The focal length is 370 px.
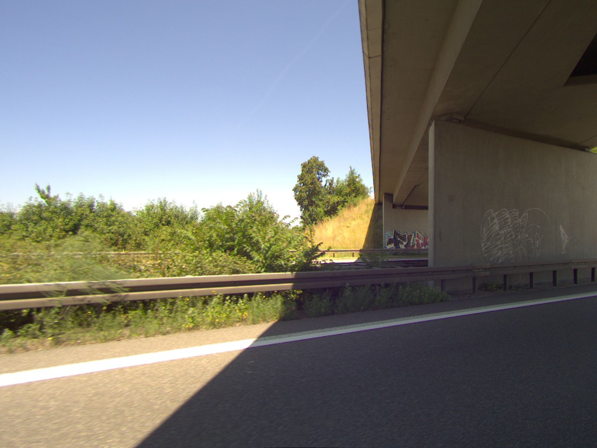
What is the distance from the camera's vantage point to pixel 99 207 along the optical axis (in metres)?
29.6

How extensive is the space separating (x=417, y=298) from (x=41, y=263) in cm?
679

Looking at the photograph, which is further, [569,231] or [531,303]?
[569,231]

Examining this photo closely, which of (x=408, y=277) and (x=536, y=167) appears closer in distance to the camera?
(x=408, y=277)

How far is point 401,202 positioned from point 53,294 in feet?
121

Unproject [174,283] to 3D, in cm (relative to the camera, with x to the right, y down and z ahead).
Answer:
(-191, 89, 570)

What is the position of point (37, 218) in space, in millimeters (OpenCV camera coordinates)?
(-19576, -378, 28003)

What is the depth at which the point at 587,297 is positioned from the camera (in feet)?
26.9

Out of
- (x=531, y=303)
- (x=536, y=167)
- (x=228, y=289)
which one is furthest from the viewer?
(x=536, y=167)

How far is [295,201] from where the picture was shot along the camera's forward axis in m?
55.6

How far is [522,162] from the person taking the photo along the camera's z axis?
38.8ft

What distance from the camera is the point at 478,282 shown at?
1065cm

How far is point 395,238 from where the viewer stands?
124 feet

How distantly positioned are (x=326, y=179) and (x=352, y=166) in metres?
4.21

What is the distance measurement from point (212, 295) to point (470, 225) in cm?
774

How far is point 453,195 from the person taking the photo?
10177 millimetres

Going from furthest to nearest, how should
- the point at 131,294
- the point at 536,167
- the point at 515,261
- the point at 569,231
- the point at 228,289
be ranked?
the point at 569,231
the point at 536,167
the point at 515,261
the point at 228,289
the point at 131,294

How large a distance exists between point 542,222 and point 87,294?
13.5 meters

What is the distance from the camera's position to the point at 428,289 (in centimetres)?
787

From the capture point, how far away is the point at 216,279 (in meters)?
5.97

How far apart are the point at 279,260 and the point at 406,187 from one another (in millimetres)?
23366

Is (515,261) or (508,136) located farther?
(508,136)

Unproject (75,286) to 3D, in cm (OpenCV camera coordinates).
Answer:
(-295, 80, 493)
